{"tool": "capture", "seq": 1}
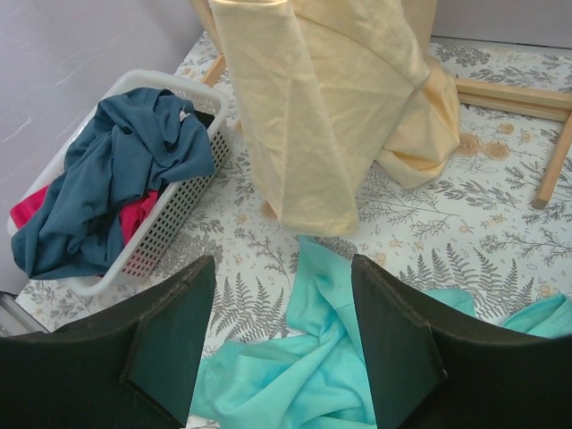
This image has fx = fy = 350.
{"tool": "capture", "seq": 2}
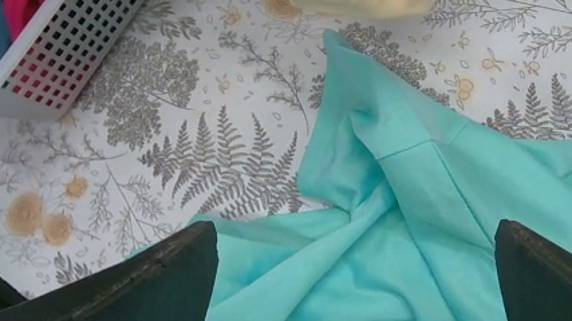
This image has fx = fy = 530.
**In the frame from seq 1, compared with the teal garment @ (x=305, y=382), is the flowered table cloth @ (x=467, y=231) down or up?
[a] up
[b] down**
a

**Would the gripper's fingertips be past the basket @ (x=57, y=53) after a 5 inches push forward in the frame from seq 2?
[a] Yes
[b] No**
b

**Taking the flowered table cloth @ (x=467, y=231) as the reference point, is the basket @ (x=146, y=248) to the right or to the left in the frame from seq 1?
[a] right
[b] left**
b

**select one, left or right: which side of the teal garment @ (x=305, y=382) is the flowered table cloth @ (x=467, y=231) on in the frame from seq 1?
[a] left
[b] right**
b

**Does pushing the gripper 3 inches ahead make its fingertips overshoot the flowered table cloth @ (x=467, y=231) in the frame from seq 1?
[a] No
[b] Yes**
a

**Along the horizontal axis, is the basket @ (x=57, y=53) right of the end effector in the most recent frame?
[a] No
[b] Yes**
a

